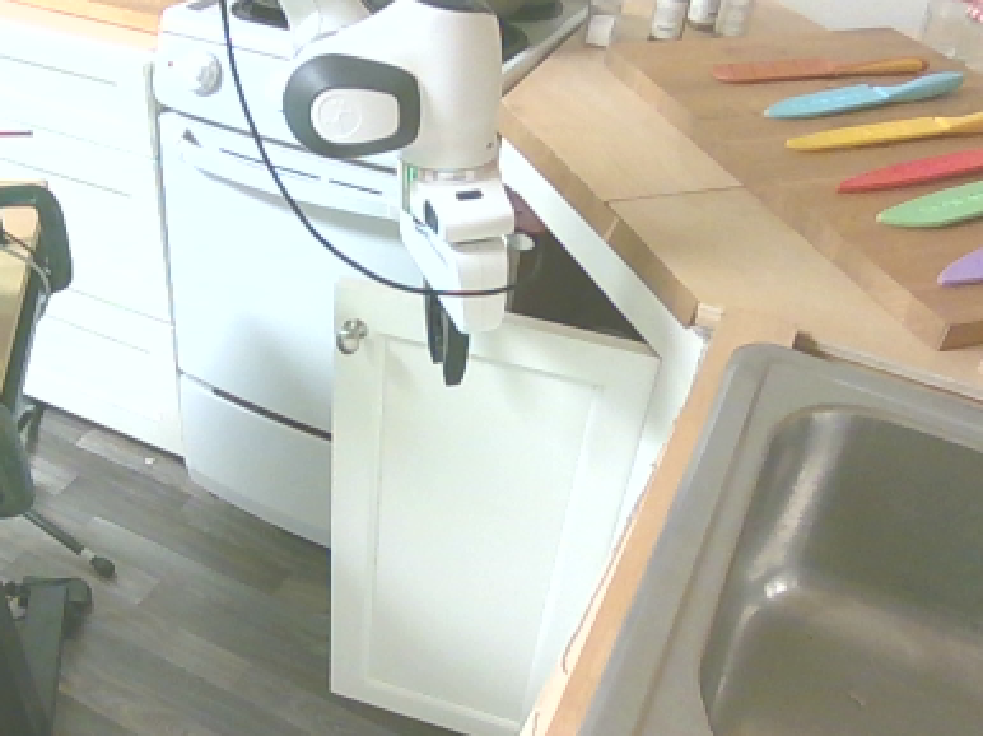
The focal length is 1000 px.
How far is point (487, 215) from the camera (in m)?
0.800
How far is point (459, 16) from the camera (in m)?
0.760
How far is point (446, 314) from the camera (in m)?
0.898
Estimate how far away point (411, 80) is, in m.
0.771
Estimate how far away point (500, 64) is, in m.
0.794
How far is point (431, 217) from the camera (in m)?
0.818
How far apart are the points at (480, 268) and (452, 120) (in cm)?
11.9
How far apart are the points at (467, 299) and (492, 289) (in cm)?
2.2
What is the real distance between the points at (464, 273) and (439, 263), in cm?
6.8
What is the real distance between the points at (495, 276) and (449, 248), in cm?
4.4
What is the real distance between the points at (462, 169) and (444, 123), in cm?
4.1
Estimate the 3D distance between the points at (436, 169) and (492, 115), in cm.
6.1
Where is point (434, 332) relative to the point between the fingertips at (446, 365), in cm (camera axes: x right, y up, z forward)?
-1.2, 3.2, -0.1
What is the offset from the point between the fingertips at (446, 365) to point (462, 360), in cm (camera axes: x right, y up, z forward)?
1.1, 0.4, -3.7
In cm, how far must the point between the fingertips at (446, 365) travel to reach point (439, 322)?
4.2
